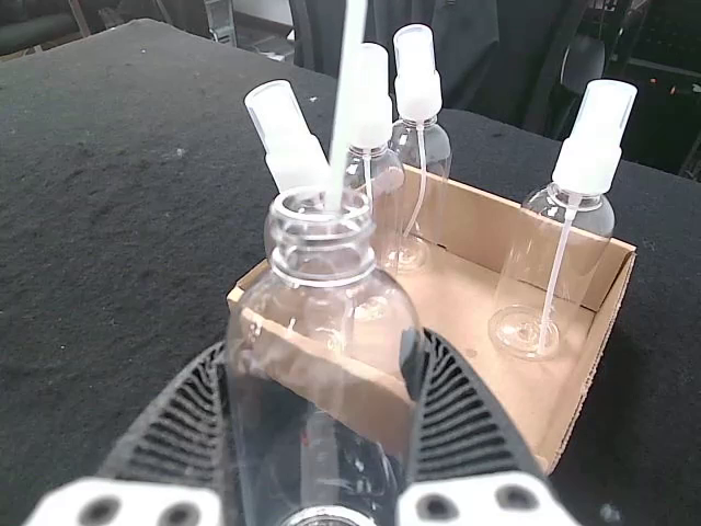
[request] Find the distance between the box at (612, 279) and the camera.
[reply] 10 inches
[request] How far off is pixel (440, 221) from the box at (612, 279)?
[reply] 4 inches
[request] depth of pixel (303, 58)
[reply] 30 inches
[request] Distance of pixel (515, 61) from the lens?
[reply] 26 inches
[request] how far away is pixel (440, 221) from the camera in this shot
[reply] 12 inches
[request] What's the camera depth reading for pixel (648, 181)?
[reply] 15 inches
[request] closer to camera: pixel (654, 478) or pixel (44, 107)?
[reply] Pixel (654, 478)
[request] What's the range from the camera to pixel (588, 493)?
[reply] 8 inches
